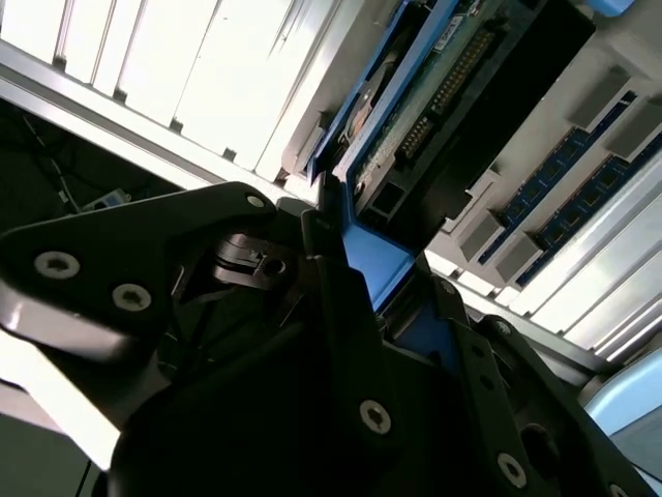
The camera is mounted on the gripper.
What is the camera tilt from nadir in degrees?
29
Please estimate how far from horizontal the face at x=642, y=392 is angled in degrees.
3
